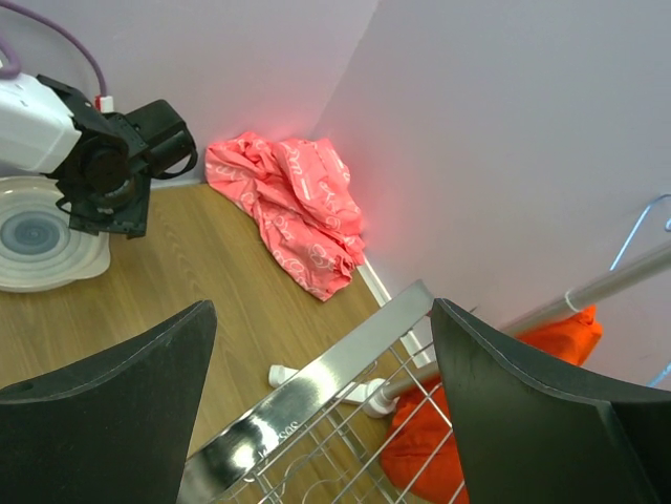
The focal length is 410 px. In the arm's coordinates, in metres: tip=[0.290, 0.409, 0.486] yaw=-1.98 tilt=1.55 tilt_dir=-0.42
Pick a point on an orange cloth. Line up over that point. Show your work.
Orange cloth: pixel (571, 338)
Spot straight below the gripper: (150, 497)
Error right in the picture ≈ 0.336 m
Error up in the picture ≈ 0.116 m
Picture right, in the arm's axes = (cos(yaw), sin(yaw)) = (cos(-1.98), sin(-1.98)) = (-0.398, -0.917)
Picture up, in the arm's axes = (-sin(yaw), cos(yaw)) = (0.917, -0.398)
Move = error right × picture right + error up × picture up = 0.336 × (-0.398, -0.917) + 0.116 × (0.917, -0.398) = (-0.027, -0.354) m
Target = tip + move = (0.290, 0.409) + (-0.027, -0.354) = (0.263, 0.055) m
Length of the move = √((-0.027)² + (-0.354)²) = 0.355 m
Lined up already (within 0.02 m)? 0.355 ≥ 0.02, so no
